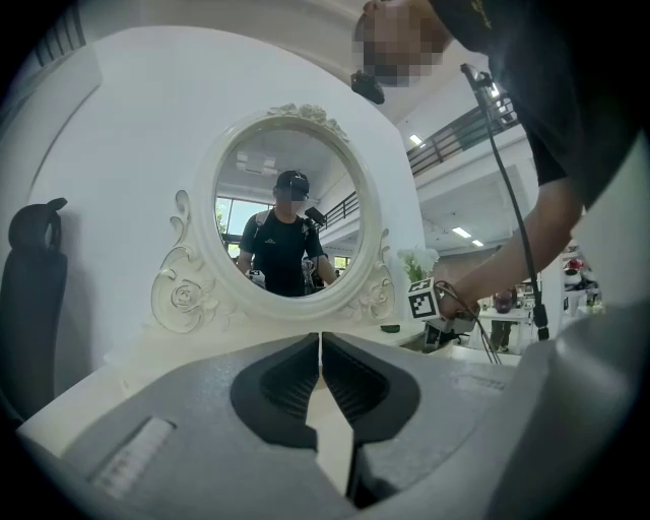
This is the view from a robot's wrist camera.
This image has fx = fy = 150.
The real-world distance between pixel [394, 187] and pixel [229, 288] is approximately seventy-four centimetres.
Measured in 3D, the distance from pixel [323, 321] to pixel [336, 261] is eighteen centimetres.
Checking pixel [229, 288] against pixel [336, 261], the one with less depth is pixel [229, 288].
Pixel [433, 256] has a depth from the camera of forty-five centimetres.
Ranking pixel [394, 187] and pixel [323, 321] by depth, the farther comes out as pixel [394, 187].
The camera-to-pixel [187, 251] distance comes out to twenty-five centimetres.
